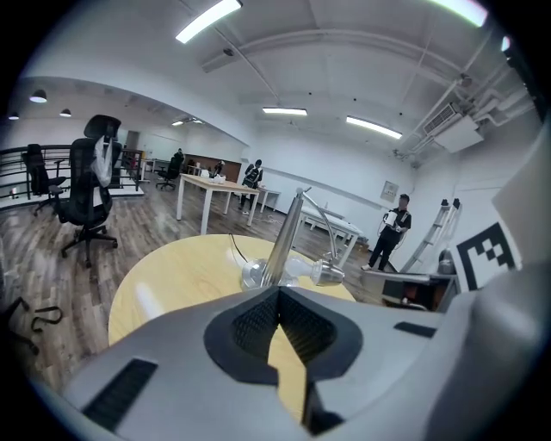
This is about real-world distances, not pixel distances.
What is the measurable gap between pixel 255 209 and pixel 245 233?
1.926 meters

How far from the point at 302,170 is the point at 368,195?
2215mm

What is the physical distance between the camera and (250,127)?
4134 millimetres

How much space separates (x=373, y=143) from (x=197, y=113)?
4950 millimetres

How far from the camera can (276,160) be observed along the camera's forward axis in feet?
14.554

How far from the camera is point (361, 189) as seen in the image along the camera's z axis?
11.384 feet

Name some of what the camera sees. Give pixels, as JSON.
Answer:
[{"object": "standing person", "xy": [399, 225]}]

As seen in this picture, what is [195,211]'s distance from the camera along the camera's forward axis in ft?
7.955

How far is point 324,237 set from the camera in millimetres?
3532

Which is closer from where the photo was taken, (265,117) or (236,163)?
(265,117)

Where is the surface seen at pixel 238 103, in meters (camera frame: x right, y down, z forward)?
(-1.267, -3.820, 3.274)

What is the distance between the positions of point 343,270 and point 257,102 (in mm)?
4978

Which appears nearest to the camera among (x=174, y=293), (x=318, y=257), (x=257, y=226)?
(x=174, y=293)

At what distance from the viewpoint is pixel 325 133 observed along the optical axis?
143.41 inches

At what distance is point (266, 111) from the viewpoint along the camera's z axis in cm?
288.2

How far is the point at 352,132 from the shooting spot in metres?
3.049

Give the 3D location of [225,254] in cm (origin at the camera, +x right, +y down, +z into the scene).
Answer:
(-17.3, 10.8, 40.2)

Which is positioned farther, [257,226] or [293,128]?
[293,128]
